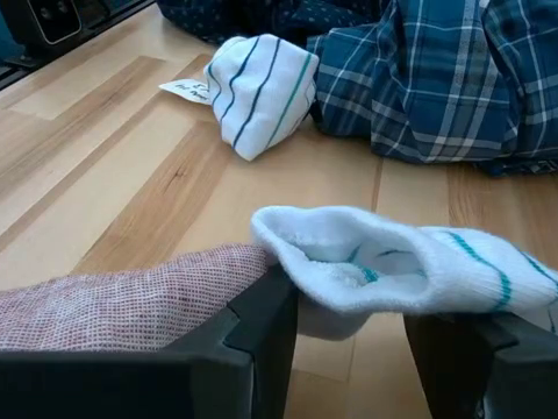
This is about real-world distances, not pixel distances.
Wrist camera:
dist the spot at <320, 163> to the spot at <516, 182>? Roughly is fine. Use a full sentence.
Going straight from the spot at <320, 163> to the spot at <516, 182> covers 135 millimetres.
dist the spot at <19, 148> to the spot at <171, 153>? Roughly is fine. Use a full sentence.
Going straight from the spot at <19, 148> to the spot at <171, 153> covers 91 millimetres.
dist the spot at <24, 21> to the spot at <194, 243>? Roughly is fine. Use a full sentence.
Going straight from the spot at <24, 21> to the spot at <194, 243> covers 238 millimetres.
